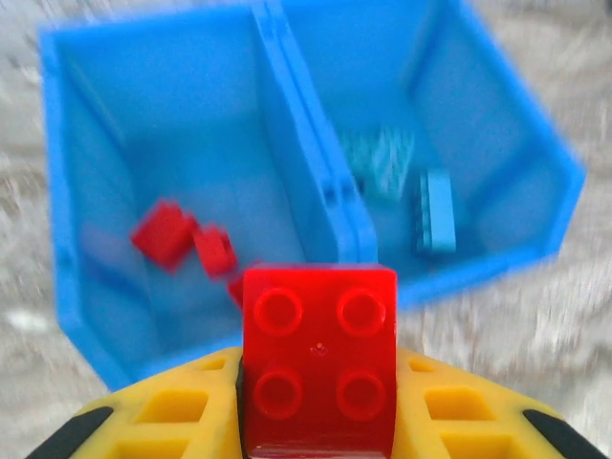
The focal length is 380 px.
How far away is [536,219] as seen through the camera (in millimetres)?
261

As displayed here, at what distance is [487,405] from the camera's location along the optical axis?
0.204ft

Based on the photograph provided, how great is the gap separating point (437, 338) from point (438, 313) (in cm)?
2.0

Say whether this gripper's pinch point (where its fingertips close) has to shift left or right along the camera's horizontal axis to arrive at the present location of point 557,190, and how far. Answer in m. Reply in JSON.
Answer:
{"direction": "right", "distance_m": 0.158}

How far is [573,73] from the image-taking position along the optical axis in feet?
1.38

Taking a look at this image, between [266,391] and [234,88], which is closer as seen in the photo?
[266,391]

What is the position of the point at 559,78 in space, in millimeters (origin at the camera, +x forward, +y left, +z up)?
(415, -279, 169)

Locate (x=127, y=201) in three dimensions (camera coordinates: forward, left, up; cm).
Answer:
(30.1, 14.8, 2.3)

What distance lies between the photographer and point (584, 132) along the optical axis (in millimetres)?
387

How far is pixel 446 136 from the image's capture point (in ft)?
1.11

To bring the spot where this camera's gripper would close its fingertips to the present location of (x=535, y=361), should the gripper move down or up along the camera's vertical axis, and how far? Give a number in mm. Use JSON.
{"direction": "down", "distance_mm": 69}

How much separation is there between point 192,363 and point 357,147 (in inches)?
10.23

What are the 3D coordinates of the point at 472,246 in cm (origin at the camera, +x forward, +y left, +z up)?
(32.3, -14.0, -1.4)

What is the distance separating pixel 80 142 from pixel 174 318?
0.14m

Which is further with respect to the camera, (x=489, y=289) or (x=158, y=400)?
(x=489, y=289)

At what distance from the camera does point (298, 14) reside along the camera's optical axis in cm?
28.3

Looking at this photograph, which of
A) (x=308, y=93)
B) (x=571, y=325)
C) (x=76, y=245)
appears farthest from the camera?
(x=571, y=325)

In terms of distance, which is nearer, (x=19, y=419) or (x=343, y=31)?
(x=19, y=419)

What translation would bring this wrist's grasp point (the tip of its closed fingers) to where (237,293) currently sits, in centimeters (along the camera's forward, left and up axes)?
(17.7, 5.4, -1.0)

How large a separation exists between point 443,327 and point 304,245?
0.422 feet

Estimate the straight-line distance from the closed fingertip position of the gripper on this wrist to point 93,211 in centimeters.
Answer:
19.5

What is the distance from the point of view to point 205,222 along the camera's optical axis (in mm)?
316

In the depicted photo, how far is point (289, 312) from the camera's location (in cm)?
7.5

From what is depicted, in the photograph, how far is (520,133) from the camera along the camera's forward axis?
256 mm

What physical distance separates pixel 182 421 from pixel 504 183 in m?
0.28

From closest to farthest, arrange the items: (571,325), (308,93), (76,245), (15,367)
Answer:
(76,245)
(308,93)
(15,367)
(571,325)

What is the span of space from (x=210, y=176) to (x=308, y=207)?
4.95 inches
